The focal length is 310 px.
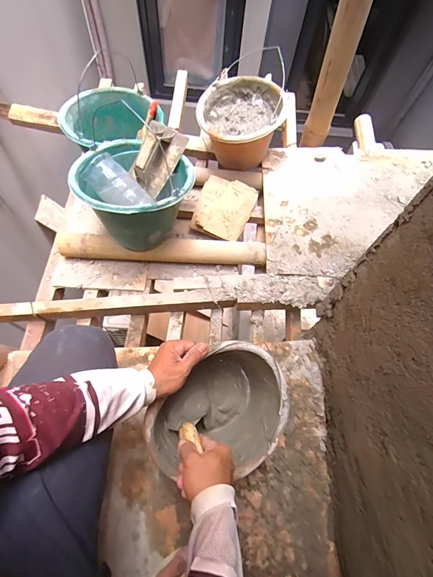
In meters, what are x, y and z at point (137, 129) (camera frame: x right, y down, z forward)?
(-0.235, -0.477, 0.921)

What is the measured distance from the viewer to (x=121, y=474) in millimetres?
653

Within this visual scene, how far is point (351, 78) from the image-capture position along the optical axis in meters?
2.305

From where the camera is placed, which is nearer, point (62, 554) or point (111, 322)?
point (62, 554)

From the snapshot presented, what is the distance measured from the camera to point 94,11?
1.680 meters

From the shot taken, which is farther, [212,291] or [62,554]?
[212,291]

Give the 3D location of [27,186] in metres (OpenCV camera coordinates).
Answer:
(-0.869, -0.471, 1.417)

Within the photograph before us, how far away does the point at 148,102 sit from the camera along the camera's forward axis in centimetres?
89.9

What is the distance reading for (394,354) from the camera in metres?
0.431

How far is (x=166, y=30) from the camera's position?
201.2cm

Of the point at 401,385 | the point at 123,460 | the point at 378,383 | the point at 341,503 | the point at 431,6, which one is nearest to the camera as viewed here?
the point at 401,385

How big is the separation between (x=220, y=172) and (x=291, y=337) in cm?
52.5

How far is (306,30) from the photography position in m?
1.750

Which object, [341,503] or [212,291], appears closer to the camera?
[341,503]

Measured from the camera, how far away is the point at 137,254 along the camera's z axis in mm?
820

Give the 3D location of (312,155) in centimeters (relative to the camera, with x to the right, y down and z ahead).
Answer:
(29.9, -41.3, 95.9)

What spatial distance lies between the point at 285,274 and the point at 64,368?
53.9 cm

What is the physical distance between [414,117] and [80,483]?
8.522ft

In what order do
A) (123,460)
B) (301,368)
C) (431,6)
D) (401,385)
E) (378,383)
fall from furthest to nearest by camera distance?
(431,6), (301,368), (123,460), (378,383), (401,385)

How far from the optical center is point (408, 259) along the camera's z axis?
40.7cm

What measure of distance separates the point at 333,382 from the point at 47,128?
3.692 ft

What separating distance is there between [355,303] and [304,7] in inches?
74.54

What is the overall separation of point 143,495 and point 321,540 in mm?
366
